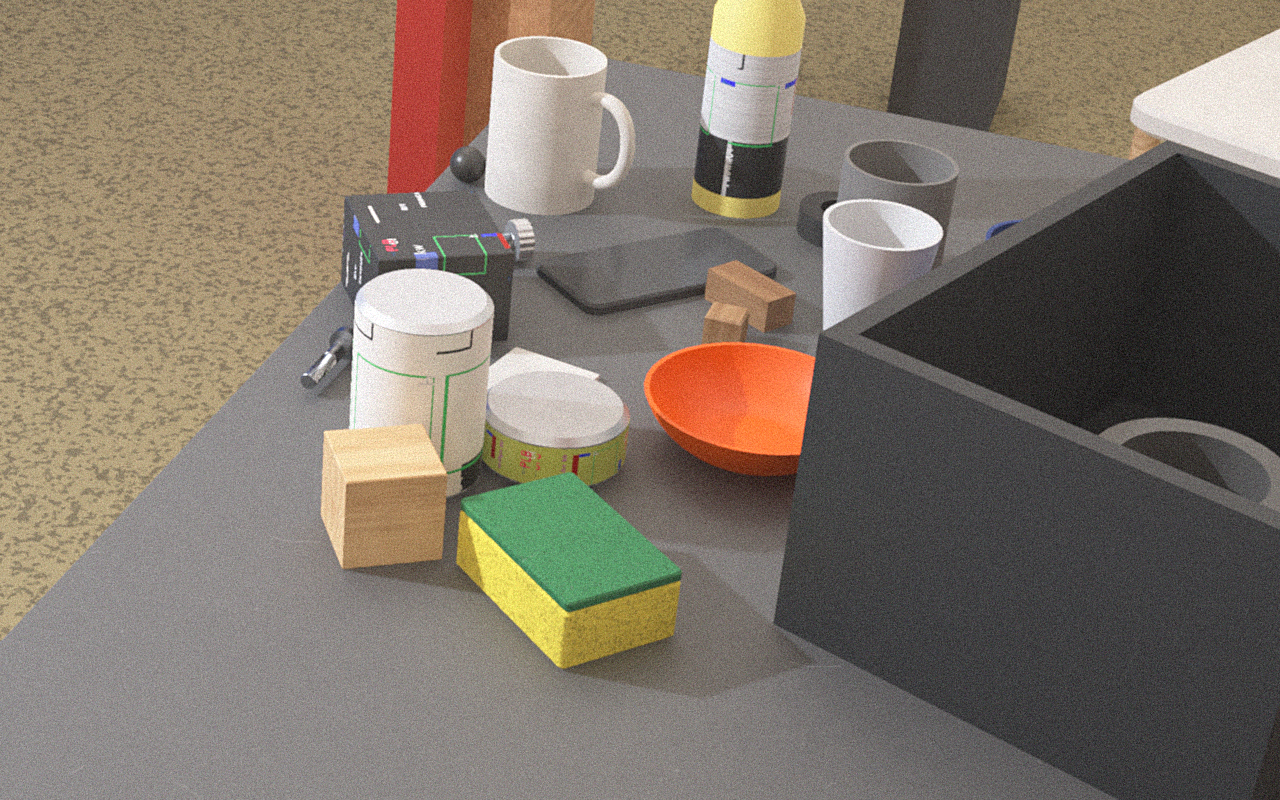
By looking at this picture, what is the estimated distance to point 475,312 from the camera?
47.48 inches

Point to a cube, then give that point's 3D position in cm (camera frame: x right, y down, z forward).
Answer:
(725, 324), at (5.4, -4.7, 142.2)

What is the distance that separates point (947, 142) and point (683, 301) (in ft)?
1.279

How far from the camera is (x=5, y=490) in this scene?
7.749 ft

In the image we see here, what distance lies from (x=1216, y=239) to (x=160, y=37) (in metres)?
2.488

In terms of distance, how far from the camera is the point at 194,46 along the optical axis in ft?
11.547

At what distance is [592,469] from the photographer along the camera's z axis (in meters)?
1.262

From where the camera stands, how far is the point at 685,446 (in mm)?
1284

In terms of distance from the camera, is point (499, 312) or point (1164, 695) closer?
point (1164, 695)

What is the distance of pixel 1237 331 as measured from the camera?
136.5 cm

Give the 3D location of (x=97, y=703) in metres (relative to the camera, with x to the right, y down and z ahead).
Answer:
(-0.253, 0.142, 1.059)

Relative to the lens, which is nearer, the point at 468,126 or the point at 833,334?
the point at 833,334

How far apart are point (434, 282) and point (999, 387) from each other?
12.54 inches

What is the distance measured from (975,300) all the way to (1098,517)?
198 millimetres

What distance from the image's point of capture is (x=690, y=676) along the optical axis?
3.694 feet

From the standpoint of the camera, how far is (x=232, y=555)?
1178 millimetres

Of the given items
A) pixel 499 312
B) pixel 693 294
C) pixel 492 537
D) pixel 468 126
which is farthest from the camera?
pixel 468 126

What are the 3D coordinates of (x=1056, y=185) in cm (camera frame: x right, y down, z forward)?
(31.8, -16.4, 173.3)
